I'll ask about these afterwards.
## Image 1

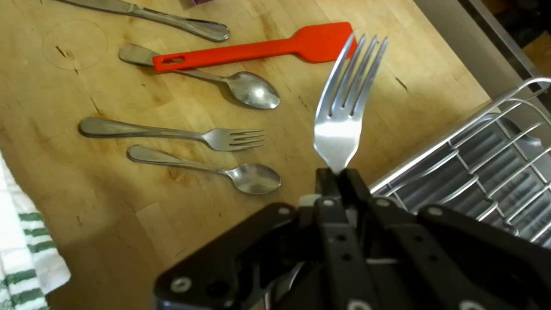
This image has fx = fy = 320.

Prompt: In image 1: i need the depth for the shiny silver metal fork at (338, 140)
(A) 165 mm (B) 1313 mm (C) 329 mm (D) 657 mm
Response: A

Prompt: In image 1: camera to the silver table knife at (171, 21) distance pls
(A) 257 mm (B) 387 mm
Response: B

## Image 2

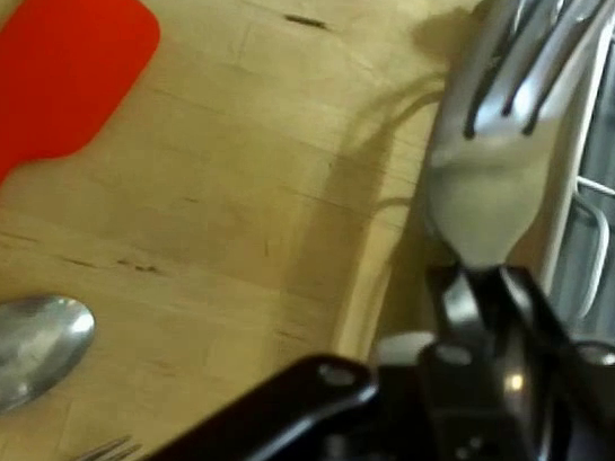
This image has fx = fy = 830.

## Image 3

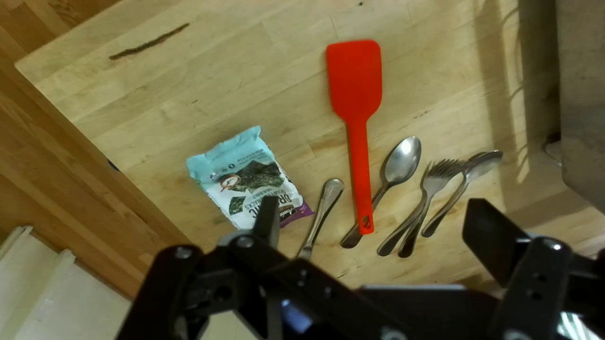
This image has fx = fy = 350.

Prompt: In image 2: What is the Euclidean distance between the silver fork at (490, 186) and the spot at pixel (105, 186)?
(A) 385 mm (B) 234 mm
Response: B

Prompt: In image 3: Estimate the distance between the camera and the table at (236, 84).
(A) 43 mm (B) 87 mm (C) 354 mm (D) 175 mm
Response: C

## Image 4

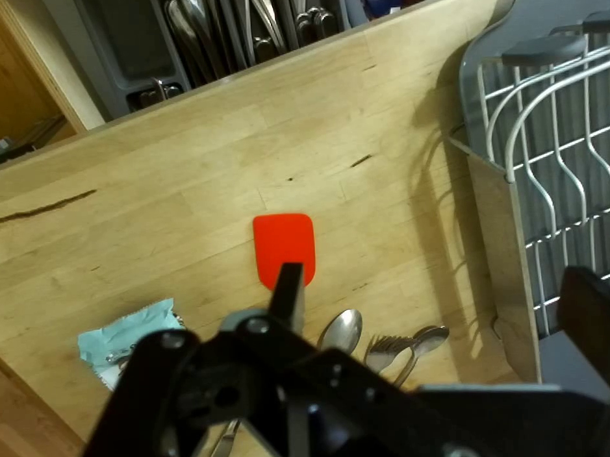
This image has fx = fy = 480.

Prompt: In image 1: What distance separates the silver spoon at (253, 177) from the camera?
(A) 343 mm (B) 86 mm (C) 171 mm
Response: A

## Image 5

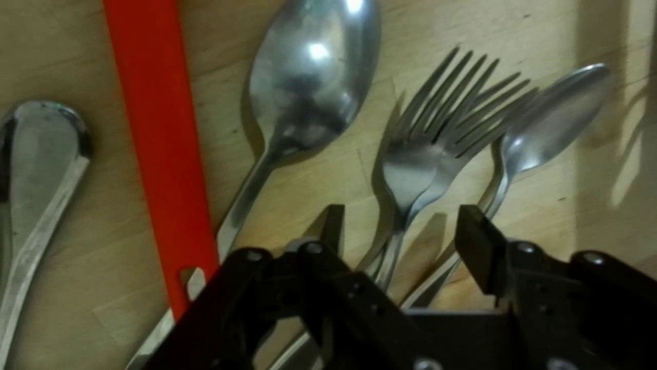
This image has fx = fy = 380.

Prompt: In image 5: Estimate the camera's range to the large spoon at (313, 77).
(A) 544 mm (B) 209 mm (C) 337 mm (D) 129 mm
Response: D

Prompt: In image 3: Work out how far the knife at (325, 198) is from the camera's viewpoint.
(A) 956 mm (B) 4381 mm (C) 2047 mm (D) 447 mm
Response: D

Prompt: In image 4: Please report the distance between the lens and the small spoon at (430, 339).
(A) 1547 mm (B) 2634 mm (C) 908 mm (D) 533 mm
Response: D

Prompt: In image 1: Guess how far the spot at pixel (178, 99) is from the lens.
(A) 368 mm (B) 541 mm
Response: A

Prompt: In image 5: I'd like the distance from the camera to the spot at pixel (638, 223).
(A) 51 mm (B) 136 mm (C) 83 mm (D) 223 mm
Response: D

